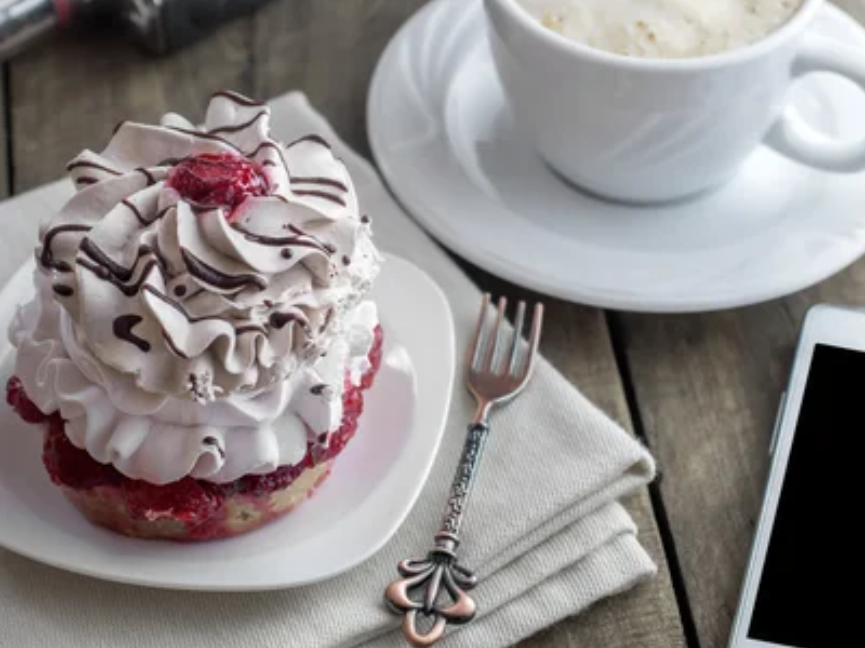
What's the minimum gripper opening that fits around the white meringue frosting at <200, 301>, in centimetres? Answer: The white meringue frosting at <200, 301>: about 8.1 centimetres.
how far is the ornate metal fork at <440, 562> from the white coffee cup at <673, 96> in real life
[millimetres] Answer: Around 145 millimetres, point to point.
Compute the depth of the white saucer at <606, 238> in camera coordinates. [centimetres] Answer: 68.3 centimetres.
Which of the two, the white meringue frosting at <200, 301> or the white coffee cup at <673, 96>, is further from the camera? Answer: My answer is the white coffee cup.
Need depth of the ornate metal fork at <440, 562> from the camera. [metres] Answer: About 0.601 metres from the camera.
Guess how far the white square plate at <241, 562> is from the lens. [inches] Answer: Around 23.2 inches.
